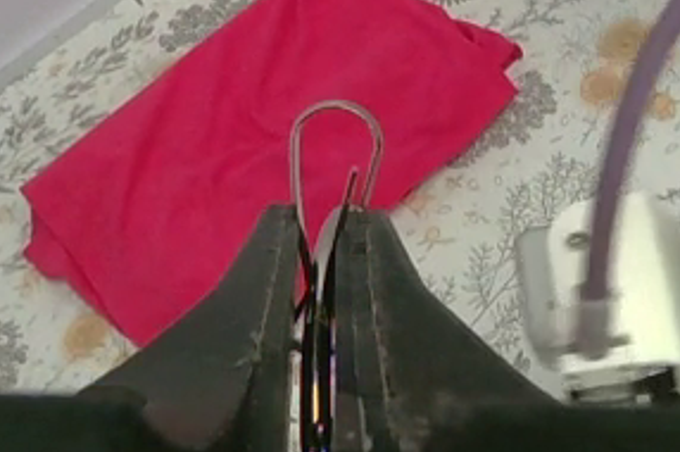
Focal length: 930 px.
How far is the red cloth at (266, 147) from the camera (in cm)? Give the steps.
True span: about 30.2 cm
Edge pixels: (91, 300), (430, 5)
Span in the image = sqrt((430 - 91)^2 + (300 - 5)^2) = 449 px
Distance = focal length * true span / span in the image = 930 * 30.2 / 449 = 62.6 cm
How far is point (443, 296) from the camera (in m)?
0.547
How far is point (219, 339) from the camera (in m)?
0.090
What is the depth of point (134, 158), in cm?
63.6
